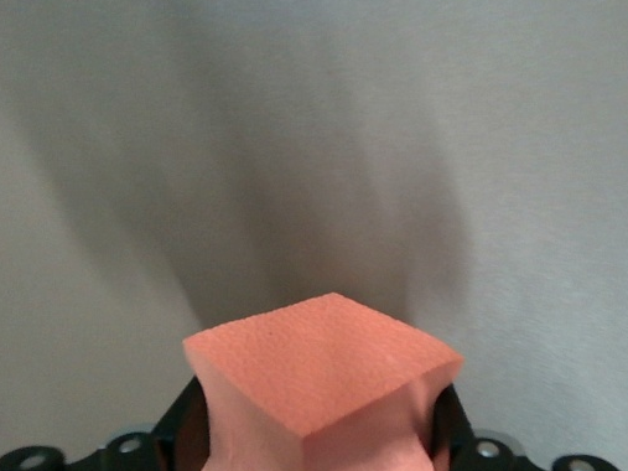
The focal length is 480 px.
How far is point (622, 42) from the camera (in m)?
0.15
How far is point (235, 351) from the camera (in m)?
0.13
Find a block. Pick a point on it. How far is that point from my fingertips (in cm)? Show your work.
Where the fingertips would meet: pixel (323, 416), depth ≈ 16.4 cm
Block: pixel (322, 387), depth ≈ 12.0 cm
Ahead = object depth - fingertip depth = 12.0 - 16.4 = -4.4 cm
Right of the fingertips ≈ 0.3 cm
Down from the fingertips ≈ -2.4 cm
Total distance = sqrt(ahead^2 + right^2 + down^2) = sqrt((-4.4)^2 + 0.3^2 + (-2.4)^2) = 5.0 cm
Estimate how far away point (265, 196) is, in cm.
17.4
